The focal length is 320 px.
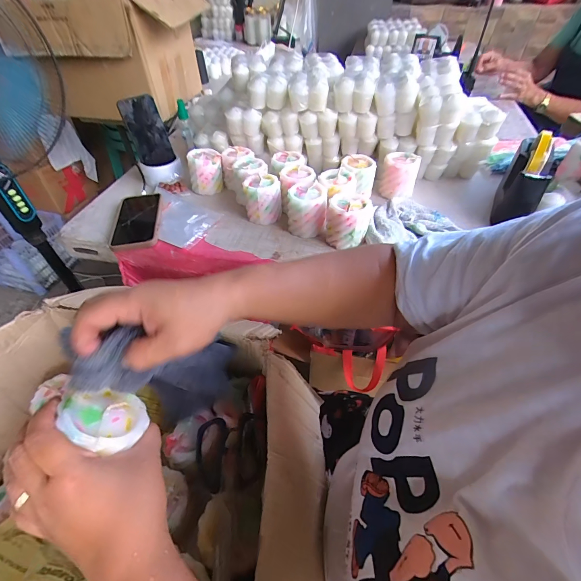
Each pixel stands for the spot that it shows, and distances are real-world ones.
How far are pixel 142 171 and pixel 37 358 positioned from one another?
0.450 meters

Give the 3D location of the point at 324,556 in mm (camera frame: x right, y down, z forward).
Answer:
(36, 281, 336)

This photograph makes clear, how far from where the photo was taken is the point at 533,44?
173.4 centimetres

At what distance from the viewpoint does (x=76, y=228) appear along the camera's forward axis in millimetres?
613

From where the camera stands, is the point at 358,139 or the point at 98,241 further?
the point at 358,139

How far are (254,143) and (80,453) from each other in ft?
2.109

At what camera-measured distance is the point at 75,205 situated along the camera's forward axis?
5.243 ft

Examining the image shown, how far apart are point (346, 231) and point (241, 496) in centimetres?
39.1

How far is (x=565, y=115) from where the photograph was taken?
1090 millimetres

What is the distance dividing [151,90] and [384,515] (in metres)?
1.151

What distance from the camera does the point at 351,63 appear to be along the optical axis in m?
0.683

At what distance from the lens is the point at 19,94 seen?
46.84 inches

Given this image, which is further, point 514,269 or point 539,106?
point 539,106

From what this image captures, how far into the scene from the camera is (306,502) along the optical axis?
13.41 inches

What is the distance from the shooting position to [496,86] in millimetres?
1029

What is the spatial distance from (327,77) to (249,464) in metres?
0.703

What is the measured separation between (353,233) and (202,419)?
1.163ft

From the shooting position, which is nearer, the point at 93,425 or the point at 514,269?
the point at 514,269

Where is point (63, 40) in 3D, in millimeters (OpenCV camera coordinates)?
(-597, -657, 838)

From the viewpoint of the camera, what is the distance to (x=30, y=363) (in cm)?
43.9

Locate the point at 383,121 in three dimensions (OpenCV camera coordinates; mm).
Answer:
(184, -333, 629)

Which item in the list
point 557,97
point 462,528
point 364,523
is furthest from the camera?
point 557,97

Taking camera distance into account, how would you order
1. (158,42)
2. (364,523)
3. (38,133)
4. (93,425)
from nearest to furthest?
(364,523)
(93,425)
(158,42)
(38,133)
